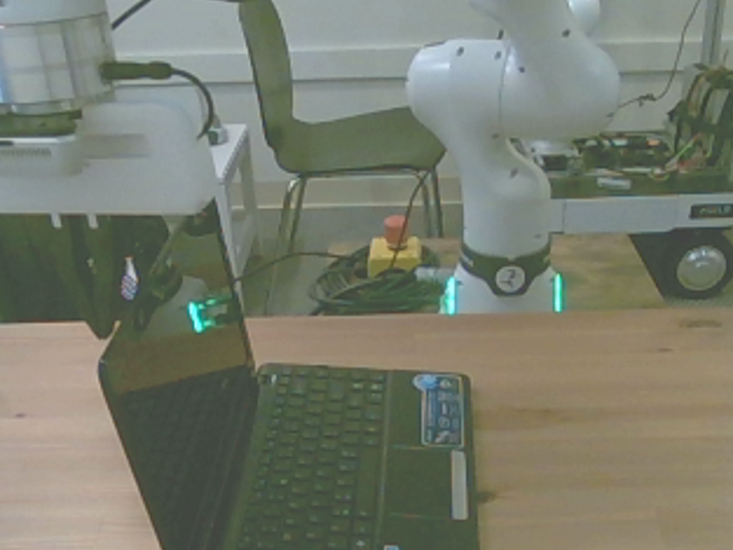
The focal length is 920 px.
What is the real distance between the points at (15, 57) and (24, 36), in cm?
1.4
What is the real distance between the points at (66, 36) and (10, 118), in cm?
7.2
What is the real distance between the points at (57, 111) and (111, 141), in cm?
3.7
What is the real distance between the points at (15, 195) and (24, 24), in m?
0.124
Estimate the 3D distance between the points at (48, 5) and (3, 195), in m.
0.141
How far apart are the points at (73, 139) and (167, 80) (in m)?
0.076
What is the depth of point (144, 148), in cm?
59.6
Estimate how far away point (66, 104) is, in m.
0.585
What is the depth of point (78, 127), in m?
0.598
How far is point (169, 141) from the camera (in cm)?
58.8
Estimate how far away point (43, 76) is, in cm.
56.1
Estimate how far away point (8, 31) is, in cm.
54.7
